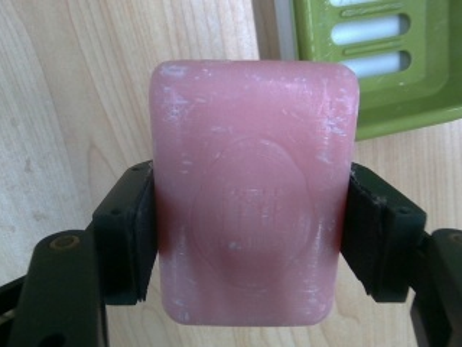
* **the green dish near [430, 94] depth (from camera):** 14.6 cm
* **distance from camera to the pink soap bar near [254, 119]:** 6.2 cm
* **the pink soap bar near [254, 119] len:** 6.0 cm
